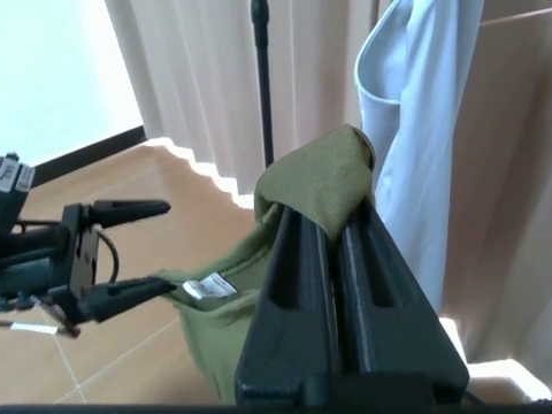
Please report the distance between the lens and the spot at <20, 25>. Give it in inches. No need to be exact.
58 inches

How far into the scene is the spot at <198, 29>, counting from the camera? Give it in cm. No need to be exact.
99 centimetres

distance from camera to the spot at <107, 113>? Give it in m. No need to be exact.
1.83 metres

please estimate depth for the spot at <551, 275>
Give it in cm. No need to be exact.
73 centimetres

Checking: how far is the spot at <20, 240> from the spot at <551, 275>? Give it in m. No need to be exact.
0.89 metres

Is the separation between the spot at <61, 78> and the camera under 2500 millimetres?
Yes

